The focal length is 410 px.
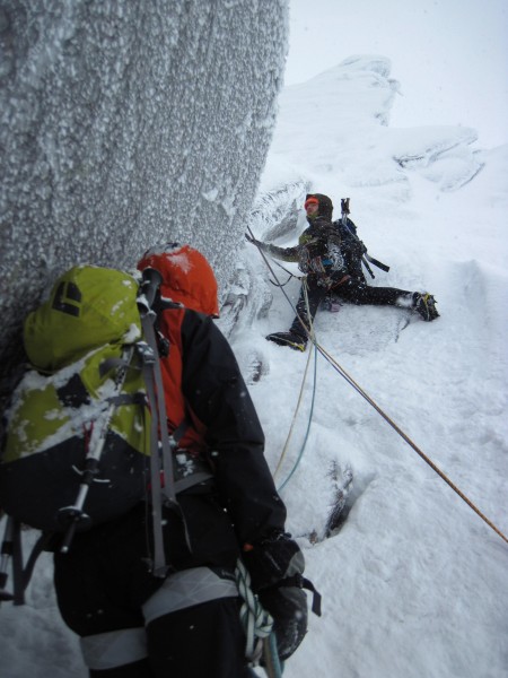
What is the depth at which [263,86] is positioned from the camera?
264 centimetres

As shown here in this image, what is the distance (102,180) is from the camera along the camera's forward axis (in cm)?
160

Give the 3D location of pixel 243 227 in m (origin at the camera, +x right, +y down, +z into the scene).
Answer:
(-0.09, -0.92, 3.38)

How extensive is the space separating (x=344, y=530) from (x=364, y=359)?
2180 mm

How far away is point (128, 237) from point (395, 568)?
2102 mm

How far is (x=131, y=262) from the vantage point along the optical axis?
204 cm

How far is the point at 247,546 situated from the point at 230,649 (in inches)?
10.9

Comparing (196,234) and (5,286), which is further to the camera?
(196,234)

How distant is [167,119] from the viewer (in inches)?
74.5

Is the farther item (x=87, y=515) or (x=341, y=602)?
(x=341, y=602)

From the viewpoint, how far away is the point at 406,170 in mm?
15836

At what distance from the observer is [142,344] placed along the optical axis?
120 centimetres

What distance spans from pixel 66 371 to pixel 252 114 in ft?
7.42

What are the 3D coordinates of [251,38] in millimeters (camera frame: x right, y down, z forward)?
(-16, -1647, 2248)

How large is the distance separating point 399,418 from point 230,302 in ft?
6.43

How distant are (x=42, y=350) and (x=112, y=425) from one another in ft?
1.00

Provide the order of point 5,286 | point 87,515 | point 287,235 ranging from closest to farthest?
point 87,515 → point 5,286 → point 287,235

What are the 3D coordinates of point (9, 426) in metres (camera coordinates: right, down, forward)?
(-0.67, 0.24, 1.12)

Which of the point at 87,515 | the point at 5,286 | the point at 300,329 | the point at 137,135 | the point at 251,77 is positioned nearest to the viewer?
the point at 87,515

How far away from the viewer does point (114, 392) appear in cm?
115

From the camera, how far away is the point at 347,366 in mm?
4094

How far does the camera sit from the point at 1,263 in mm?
1321

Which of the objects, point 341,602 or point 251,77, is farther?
point 251,77
